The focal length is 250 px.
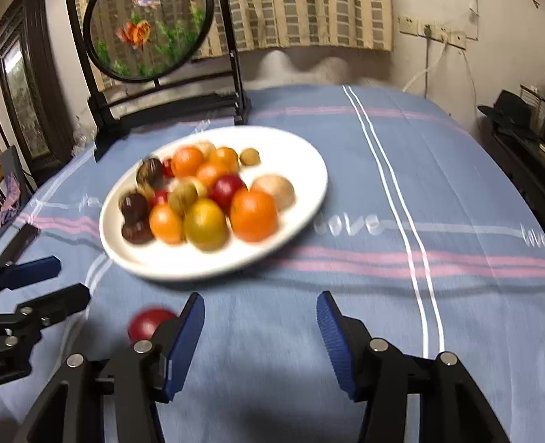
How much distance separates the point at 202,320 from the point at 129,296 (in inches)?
5.18

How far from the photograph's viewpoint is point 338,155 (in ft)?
1.02

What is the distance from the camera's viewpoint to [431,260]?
18.0cm

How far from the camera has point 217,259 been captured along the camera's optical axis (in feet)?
0.69

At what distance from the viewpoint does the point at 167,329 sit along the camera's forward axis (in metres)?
0.08

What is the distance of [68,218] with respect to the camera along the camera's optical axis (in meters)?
0.30

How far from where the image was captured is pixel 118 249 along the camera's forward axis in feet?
0.69

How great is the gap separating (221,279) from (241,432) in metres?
0.12

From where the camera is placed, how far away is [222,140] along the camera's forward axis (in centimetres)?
34.5

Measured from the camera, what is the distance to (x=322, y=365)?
14.1 centimetres

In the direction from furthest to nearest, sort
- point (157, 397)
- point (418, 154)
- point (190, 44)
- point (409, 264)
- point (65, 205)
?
point (190, 44) → point (65, 205) → point (418, 154) → point (409, 264) → point (157, 397)

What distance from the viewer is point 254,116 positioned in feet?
1.49

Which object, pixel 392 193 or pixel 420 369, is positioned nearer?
pixel 420 369

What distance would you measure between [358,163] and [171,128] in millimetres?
396

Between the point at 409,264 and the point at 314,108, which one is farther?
the point at 314,108

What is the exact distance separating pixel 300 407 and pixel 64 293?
16.0 cm

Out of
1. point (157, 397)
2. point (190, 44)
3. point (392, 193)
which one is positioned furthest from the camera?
point (190, 44)

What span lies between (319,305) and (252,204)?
0.10 meters

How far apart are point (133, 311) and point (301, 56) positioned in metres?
1.08

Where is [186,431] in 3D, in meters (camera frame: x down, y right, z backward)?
(0.135, -0.055, -0.112)

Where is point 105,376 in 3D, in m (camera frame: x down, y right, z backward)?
(0.051, -0.055, -0.057)

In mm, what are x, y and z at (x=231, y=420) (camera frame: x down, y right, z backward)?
(125, -25, -119)

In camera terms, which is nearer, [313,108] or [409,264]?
[409,264]
